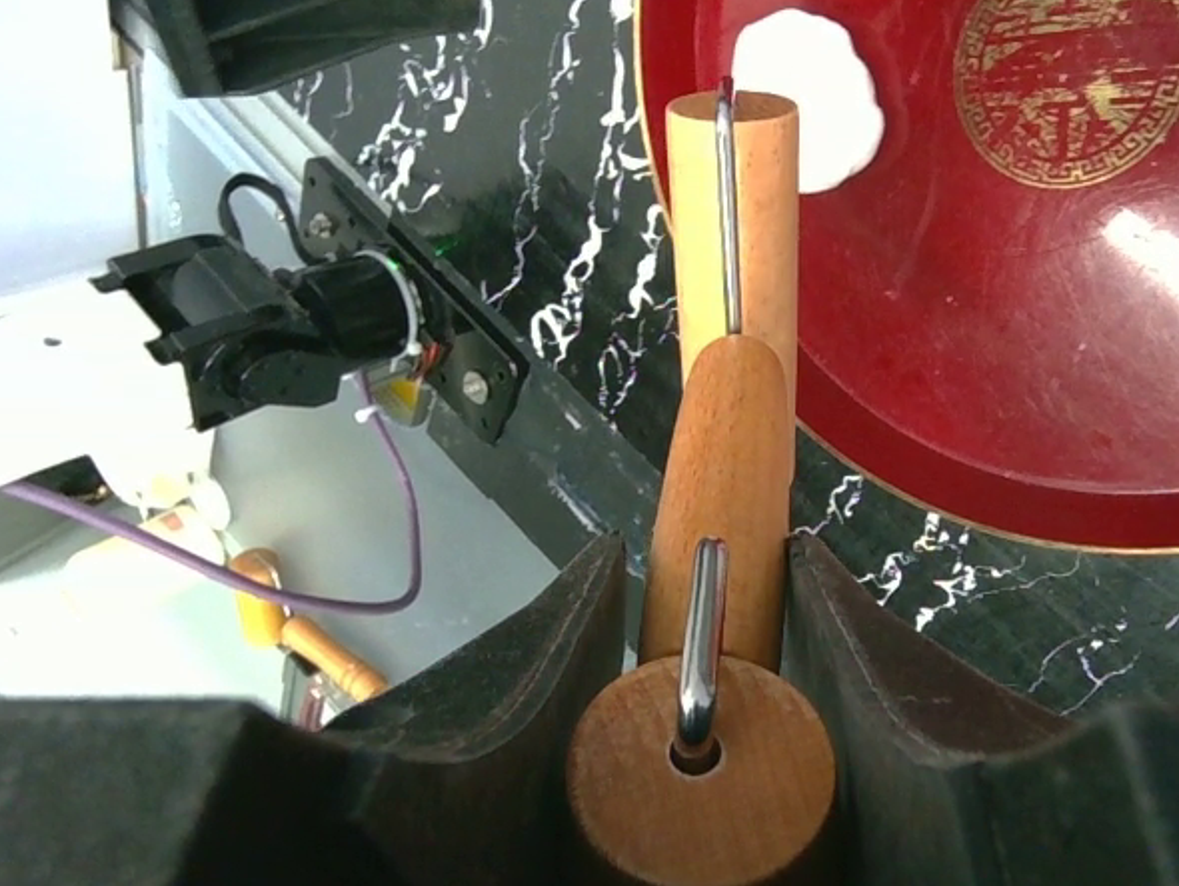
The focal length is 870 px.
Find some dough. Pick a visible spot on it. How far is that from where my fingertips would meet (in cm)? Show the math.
Where the fingertips would meet: at (671, 541), depth ≈ 14.9 cm
Dough: at (794, 55), depth ≈ 29.3 cm
Forward = object depth - fingertip depth = 29.3 - 14.9 = 14.4 cm
Right of the fingertips ≈ 3.4 cm
Down from the fingertips ≈ -14.8 cm
Distance = √(forward² + right² + down²) = √(14.4² + 3.4² + (-14.8)²) = 20.9 cm
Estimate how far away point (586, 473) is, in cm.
47.8
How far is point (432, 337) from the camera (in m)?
0.501
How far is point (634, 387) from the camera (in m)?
0.428
